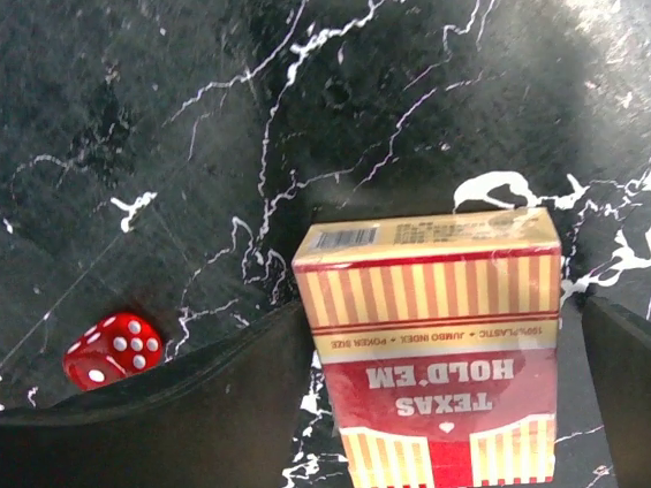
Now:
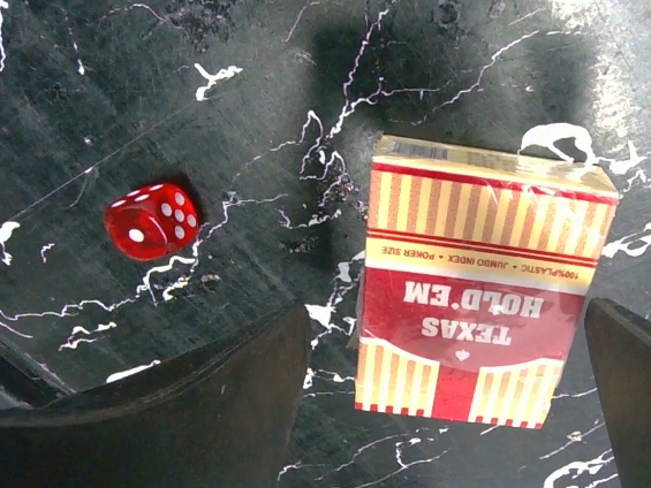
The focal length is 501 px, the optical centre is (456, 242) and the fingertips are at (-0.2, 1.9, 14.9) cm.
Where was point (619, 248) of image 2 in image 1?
[590, 281]
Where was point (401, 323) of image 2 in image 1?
[375, 409]
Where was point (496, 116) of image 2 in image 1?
[419, 182]
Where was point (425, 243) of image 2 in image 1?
[373, 330]
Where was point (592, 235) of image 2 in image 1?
[543, 288]
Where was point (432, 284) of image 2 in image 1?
[393, 367]
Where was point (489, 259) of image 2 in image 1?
[443, 332]
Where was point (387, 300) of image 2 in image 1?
[353, 391]
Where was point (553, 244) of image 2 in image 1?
[505, 305]
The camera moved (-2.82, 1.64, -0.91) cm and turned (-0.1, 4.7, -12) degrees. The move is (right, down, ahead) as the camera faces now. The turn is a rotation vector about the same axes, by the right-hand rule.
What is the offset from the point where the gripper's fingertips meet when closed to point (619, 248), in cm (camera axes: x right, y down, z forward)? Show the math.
In image 1: (590, 281)
Lens distortion: small
With the camera's turn undone = (590, 281) rotated by (0.1, -4.7, 12) degrees = (536, 302)
Shift in x = 536 − 619 = -83 px
Pixels from centre = 536 − 456 = 80 px
Depth = (focal length × move right − pixels from centre × move ahead) / shift = (501 × (-2.82) − 80 × (-0.91)) / (-83) = (-1412.82 − (-72.8)) / (-83) = -1340.02 / (-83) = 16.1 cm
Right of the camera = (x − centre x) × depth / focal length = (619 − 456) × 16.1 / 501 = 5.2 cm
Down from the camera = (y − centre y) × depth / focal length = (248 − 242) × 16.1 / 501 = 0.2 cm
Offset = (right, down, depth) − fingertips = (5.2, 0.2, 16.1) − (-0.2, 1.9, 14.9) = (5.4, -1.7, 1.2) cm
Between the fingers? no
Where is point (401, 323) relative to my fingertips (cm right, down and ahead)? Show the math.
In image 1: (375, 409)
Lens distortion: small
With the camera's turn undone = (375, 409) rotated by (0.1, -4.7, 12) degrees = (299, 386)
Shift in x = 299 − 401 = -102 px
Pixels from centre = 299 − 456 = -157 px
Depth = (focal length × move right − pixels from centre × move ahead) / shift = (501 × (-2.82) − (-157) × (-0.91)) / (-102) = (-1412.82 − 142.87) / (-102) = -1555.69 / (-102) = 15.3 cm
Right of the camera = (x − centre x) × depth / focal length = (401 − 456) × 15.3 / 501 = -1.7 cm
Down from the camera = (y − centre y) × depth / focal length = (323 − 242) × 15.3 / 501 = 2.5 cm
Offset = (right, down, depth) − fingertips = (-1.7, 2.5, 15.3) − (-0.2, 1.9, 14.9) = (-1.5, 0.6, 0.4) cm
Between the fingers? yes
